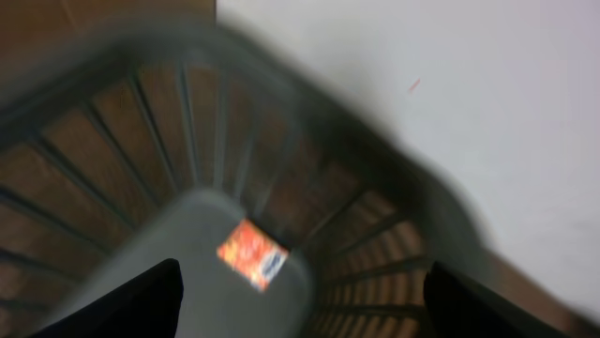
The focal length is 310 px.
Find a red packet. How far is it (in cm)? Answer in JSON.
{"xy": [248, 252], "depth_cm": 40.7}
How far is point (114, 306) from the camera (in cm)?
6.5
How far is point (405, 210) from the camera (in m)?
0.230
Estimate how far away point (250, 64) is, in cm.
22.6
